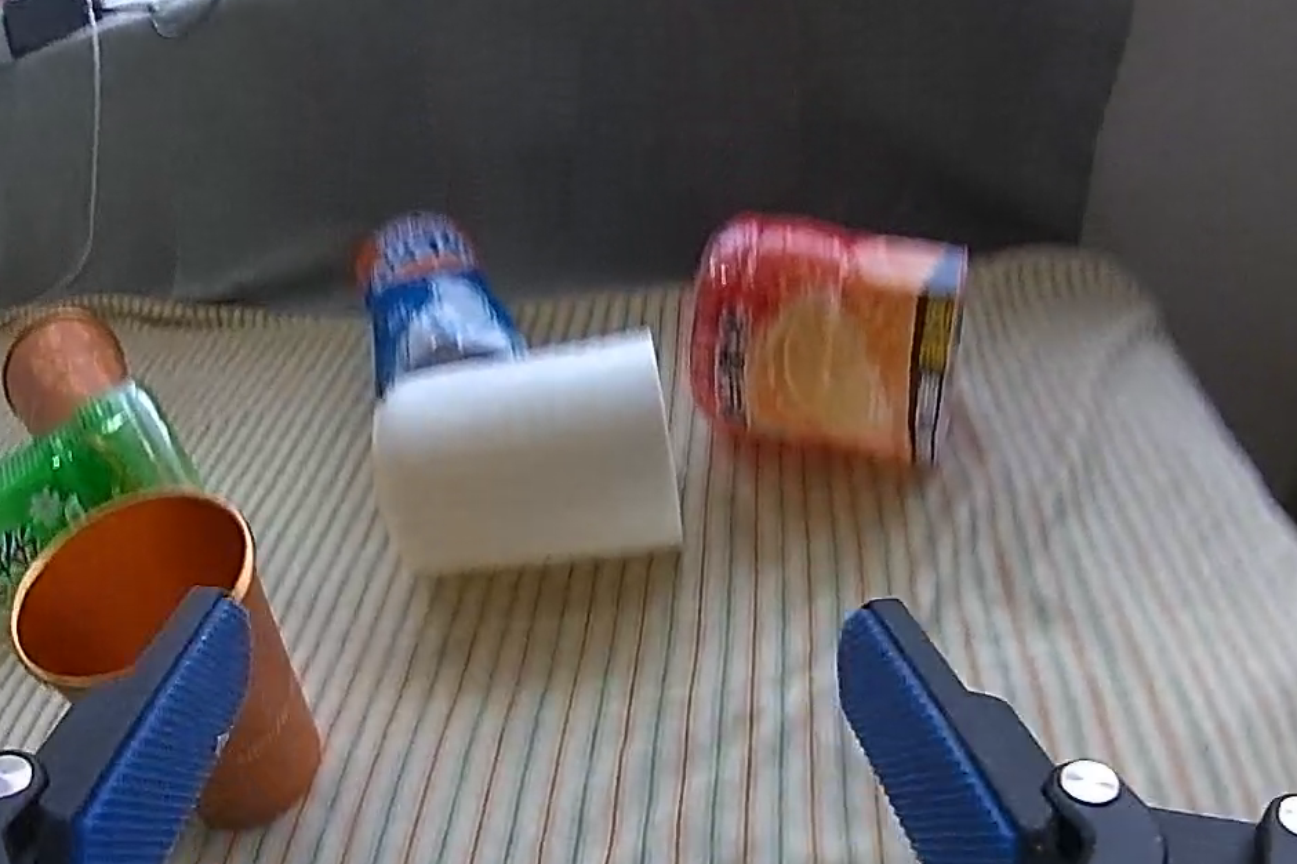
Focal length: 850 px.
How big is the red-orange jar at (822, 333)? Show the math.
Real size ≈ 8.3 cm
Edges: (803, 449), (841, 227)
Size in the image = √((841 - 803)² + (449 - 227)²) = 225 px
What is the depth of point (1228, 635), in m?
0.200
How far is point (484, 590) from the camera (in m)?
0.297
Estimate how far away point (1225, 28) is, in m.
0.339
